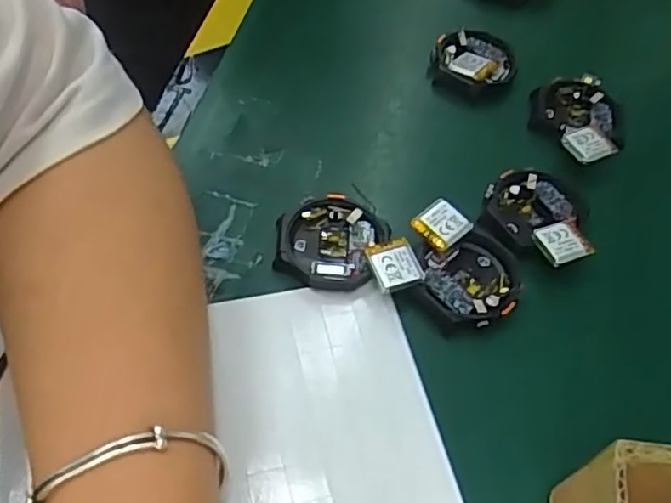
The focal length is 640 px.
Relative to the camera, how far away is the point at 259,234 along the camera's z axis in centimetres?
30.7

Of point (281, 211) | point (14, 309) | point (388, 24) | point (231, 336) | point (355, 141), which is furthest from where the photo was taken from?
point (388, 24)

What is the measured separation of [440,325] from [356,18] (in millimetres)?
238

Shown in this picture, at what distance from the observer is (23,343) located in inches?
8.75

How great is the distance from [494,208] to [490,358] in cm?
7.8

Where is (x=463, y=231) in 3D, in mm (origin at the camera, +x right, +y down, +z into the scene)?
(60, -9, 303)

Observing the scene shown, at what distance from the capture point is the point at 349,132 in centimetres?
34.8

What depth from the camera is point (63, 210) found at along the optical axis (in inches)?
8.60

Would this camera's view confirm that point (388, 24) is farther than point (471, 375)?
Yes

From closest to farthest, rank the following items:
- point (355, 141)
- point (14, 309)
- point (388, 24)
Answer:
point (14, 309), point (355, 141), point (388, 24)

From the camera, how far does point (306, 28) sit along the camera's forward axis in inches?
16.47

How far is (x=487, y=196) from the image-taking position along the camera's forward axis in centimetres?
32.5

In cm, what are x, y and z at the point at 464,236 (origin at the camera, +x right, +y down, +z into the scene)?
(6.2, -0.7, 30.7)

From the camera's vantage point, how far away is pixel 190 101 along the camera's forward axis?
35.1 centimetres

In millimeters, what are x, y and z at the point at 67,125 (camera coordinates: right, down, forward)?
(-93, -44, 226)

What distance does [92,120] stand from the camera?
0.748 feet

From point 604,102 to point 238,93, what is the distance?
0.693 feet

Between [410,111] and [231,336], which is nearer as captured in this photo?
[231,336]

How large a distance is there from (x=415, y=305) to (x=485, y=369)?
0.04 m

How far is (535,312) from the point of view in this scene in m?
0.30

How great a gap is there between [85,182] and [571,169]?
0.794 ft

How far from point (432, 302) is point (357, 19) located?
23.0 cm

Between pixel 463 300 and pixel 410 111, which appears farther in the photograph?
pixel 410 111
